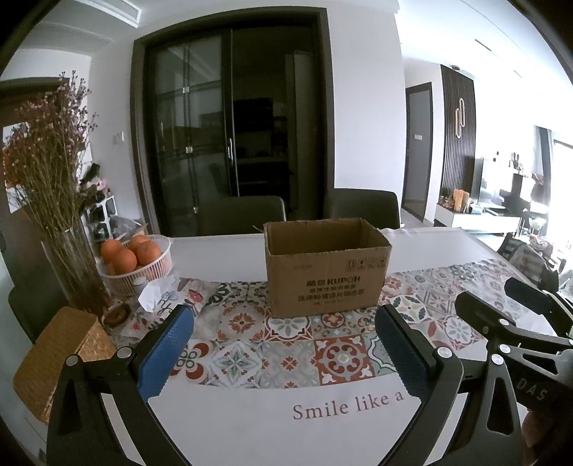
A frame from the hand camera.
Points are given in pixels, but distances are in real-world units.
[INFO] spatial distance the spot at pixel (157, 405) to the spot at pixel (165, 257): 0.403 metres
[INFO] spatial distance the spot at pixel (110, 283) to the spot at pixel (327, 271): 0.545 metres
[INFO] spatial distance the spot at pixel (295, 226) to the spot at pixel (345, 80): 1.372 metres
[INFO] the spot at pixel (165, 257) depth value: 0.548 metres
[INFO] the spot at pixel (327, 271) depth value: 0.378 metres
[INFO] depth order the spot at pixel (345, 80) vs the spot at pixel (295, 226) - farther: the spot at pixel (345, 80)
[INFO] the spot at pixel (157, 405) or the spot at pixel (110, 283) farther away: the spot at pixel (110, 283)
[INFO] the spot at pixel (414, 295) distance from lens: 0.459 metres
